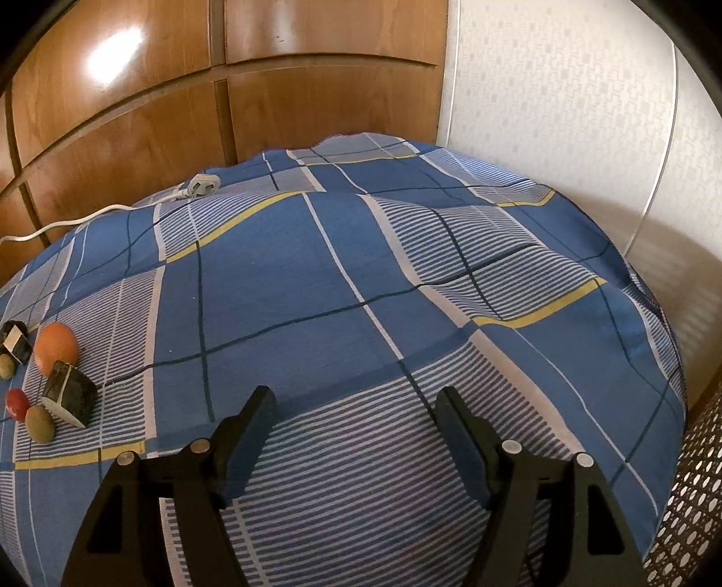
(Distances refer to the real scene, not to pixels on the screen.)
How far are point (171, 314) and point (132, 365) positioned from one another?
43 mm

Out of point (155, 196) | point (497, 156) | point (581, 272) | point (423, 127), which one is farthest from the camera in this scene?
point (423, 127)

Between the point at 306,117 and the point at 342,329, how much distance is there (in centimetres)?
38.4

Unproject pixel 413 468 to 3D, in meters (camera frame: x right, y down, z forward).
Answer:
(0.024, 0.062, 0.099)

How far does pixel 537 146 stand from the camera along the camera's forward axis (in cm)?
28.7

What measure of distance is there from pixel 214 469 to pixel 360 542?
6.0 centimetres

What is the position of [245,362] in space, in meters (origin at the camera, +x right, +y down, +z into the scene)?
(-0.056, 0.024, 0.133)

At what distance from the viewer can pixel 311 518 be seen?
0.083 meters

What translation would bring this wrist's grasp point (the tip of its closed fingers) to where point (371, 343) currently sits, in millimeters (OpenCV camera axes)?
(7, -22, 13)

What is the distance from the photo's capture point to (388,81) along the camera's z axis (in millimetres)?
346

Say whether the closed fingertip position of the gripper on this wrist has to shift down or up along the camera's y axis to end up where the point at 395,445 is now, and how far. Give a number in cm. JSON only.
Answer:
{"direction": "down", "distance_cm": 1.8}

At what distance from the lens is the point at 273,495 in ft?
0.292

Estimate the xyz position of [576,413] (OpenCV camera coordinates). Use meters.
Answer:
(0.098, 0.044, 0.088)

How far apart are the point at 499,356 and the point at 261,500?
0.121 m

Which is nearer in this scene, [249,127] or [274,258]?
[274,258]

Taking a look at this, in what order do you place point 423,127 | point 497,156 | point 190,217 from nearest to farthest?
point 190,217
point 497,156
point 423,127

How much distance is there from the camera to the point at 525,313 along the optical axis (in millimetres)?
156

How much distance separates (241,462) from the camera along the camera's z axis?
0.071m

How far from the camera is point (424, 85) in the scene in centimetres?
37.0

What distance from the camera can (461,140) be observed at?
0.419 metres

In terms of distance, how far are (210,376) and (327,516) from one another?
88 millimetres

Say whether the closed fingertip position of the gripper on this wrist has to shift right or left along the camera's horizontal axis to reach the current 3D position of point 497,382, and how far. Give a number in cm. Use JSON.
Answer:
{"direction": "right", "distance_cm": 6.3}

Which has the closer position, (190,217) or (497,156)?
(190,217)

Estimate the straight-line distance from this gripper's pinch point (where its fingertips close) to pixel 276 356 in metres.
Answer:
0.044

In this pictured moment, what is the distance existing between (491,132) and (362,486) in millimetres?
510

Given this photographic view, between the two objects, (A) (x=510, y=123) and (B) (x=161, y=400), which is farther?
(A) (x=510, y=123)

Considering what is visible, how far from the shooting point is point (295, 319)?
152 millimetres
